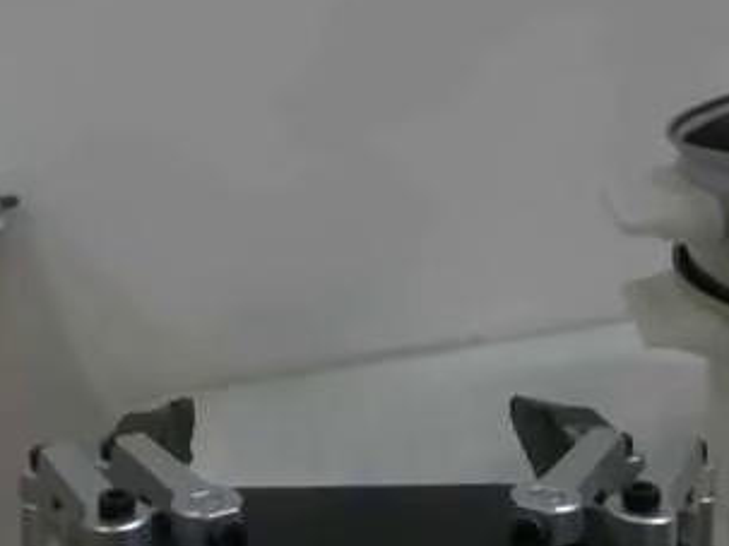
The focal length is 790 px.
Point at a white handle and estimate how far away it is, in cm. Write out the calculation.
Pixel: (660, 208)
Endpoints: (607, 204), (718, 204)
Span in pixels = 718 - 607 = 111 px
Real span ~ 5.0 cm
Depth = focal length * real span / span in pixels = 790 * 5.0 / 111 = 35.6 cm
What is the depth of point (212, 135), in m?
0.711
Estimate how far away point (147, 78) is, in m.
0.702
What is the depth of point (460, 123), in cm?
69.6
